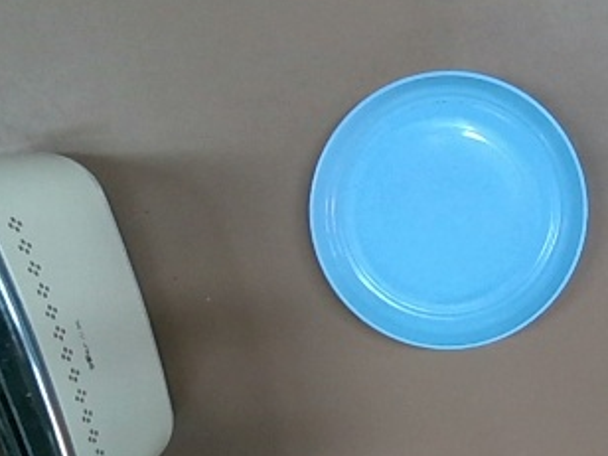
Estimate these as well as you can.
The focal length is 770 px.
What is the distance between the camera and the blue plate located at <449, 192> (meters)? 0.556
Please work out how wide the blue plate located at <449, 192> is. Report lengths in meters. 0.197
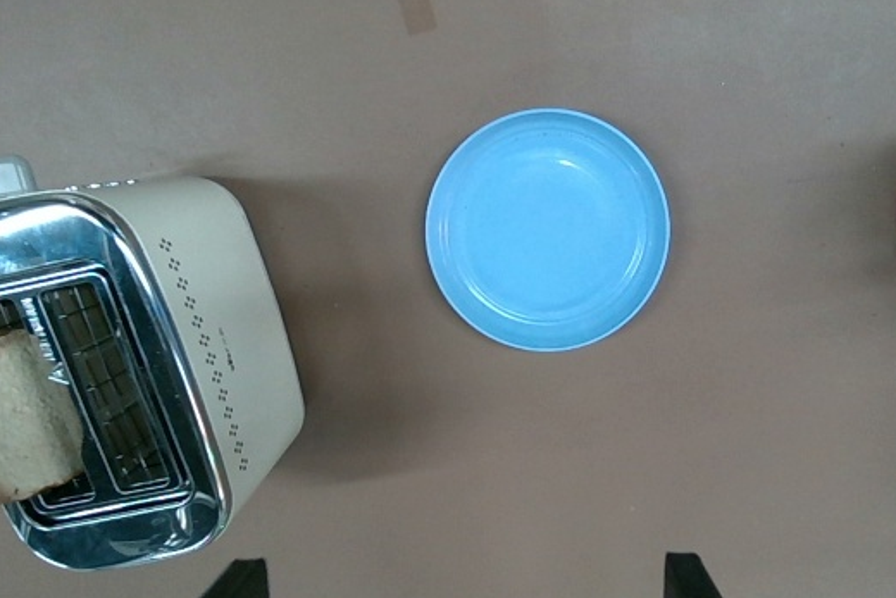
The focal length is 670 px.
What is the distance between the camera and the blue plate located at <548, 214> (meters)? 0.551
